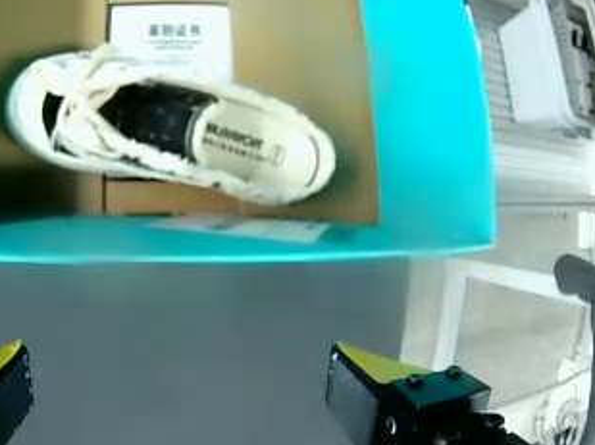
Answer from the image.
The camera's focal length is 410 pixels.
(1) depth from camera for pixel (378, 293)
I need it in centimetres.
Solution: about 39.3 centimetres
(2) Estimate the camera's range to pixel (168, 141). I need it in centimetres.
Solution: about 26.6 centimetres
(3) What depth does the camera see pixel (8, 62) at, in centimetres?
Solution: about 27.8 centimetres
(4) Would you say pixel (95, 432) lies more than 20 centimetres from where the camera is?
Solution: yes
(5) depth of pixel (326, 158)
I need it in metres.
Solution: about 0.320 metres
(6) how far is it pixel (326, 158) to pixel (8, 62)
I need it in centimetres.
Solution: about 29.5 centimetres
